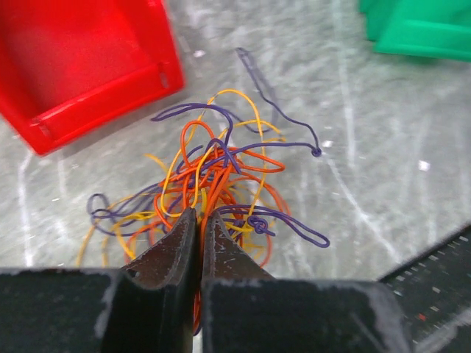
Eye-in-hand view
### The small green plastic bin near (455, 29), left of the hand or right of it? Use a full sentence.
Horizontally, the small green plastic bin near (455, 29) is offset from the gripper to the right.

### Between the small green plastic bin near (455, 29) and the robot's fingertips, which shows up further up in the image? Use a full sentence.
In the image, the small green plastic bin near (455, 29) appears further up.

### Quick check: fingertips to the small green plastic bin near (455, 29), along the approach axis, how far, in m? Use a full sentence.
The forward distance from the fingertips along the tool axis to the small green plastic bin near (455, 29) is 0.202 meters.

